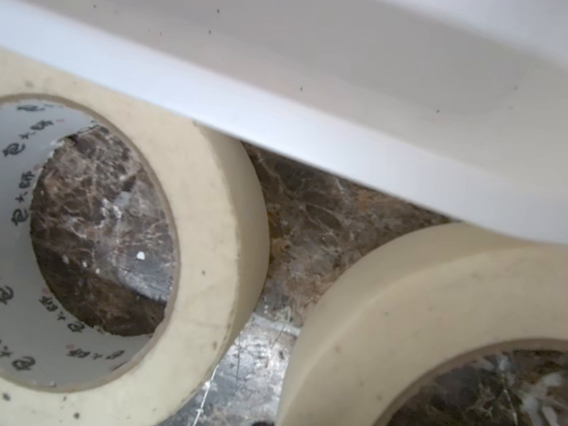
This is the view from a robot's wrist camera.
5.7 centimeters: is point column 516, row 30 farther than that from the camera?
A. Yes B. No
A. Yes

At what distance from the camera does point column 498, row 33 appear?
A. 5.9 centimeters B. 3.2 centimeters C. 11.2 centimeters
C. 11.2 centimeters

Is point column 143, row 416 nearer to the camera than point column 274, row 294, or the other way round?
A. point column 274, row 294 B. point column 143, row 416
B. point column 143, row 416

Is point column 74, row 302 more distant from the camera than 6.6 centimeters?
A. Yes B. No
A. Yes

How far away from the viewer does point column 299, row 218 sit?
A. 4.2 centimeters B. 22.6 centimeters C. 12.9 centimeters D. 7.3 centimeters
C. 12.9 centimeters

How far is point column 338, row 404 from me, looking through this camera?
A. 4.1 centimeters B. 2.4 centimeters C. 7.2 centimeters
C. 7.2 centimeters

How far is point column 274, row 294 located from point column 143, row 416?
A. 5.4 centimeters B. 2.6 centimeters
A. 5.4 centimeters

